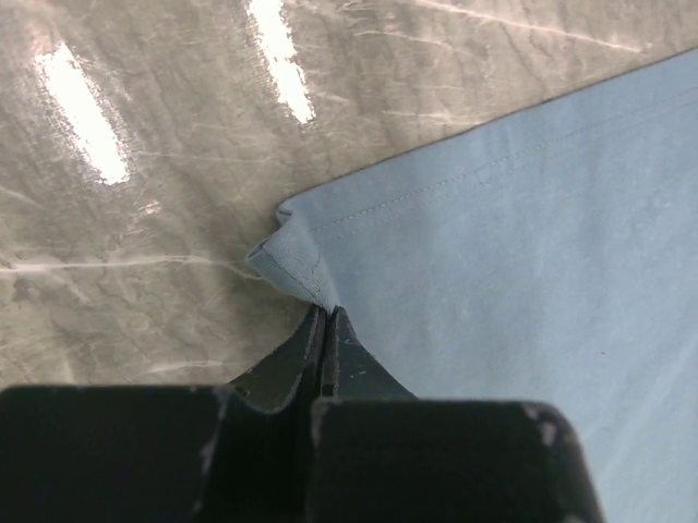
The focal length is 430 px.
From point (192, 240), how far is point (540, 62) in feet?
0.493

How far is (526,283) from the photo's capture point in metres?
0.203

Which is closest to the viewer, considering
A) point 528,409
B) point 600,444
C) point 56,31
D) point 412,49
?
point 528,409

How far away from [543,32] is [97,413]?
0.626 ft

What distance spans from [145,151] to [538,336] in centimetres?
19.5

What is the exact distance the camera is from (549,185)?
188 mm

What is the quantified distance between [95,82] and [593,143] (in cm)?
19.5

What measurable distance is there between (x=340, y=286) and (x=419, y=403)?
14.0 centimetres

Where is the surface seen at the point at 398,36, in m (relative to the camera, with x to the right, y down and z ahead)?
(0.018, -0.080, 0.148)

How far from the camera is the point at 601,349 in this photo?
23.5 centimetres

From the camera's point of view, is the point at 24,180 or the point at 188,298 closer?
the point at 24,180

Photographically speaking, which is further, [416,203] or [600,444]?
[600,444]

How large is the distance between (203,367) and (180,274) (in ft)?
0.134

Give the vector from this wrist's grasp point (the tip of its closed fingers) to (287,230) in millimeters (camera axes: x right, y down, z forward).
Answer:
(-16, -30, 7)

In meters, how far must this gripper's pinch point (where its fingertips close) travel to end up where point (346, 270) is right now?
0.027

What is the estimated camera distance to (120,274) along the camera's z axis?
14.8 cm

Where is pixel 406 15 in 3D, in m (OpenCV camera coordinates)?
(0.020, -0.086, 0.147)

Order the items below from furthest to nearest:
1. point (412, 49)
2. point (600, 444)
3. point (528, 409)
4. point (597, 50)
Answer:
point (600, 444) → point (597, 50) → point (412, 49) → point (528, 409)

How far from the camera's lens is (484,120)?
16.9 cm

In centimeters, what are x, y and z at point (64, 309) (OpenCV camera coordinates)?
(-9.8, 1.6, 14.7)

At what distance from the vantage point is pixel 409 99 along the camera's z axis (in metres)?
0.157

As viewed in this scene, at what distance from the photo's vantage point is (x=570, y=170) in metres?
0.189

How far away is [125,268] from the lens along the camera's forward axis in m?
0.148

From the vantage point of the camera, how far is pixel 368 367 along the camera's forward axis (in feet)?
0.296

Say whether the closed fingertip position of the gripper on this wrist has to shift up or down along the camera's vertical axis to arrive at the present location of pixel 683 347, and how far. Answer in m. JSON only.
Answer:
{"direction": "down", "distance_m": 0.033}

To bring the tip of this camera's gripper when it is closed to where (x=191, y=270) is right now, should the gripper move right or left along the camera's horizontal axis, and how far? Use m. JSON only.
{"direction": "left", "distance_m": 0.051}

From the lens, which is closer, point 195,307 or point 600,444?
point 195,307
